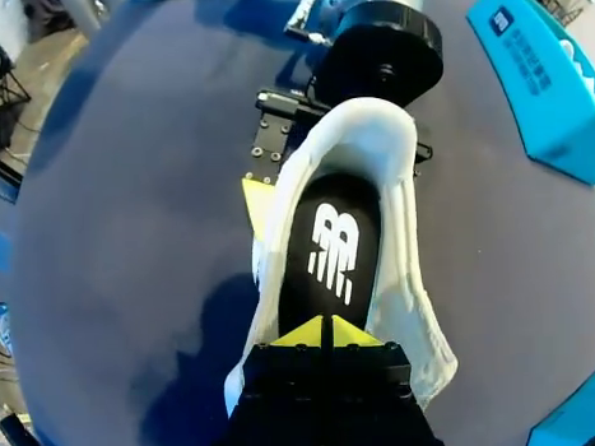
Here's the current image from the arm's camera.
In this image, the depth of the insole at (336, 242) is roughly 16cm.
From the lens, the point at (487, 100) is about 28cm away.
Of the point at (454, 100) and the point at (274, 133), the one farther from the camera is the point at (454, 100).
The depth at the point at (120, 88) is 22cm.
Relative to the camera, the point at (473, 49) sits at a depth of 32cm.
Judging by eye, the point at (204, 136) is 21cm from the camera.
Taking depth into account, the point at (274, 133) and the insole at (336, 242) are 8cm apart.
The estimated distance from the point at (168, 254) to the point at (454, 100) is 35cm.
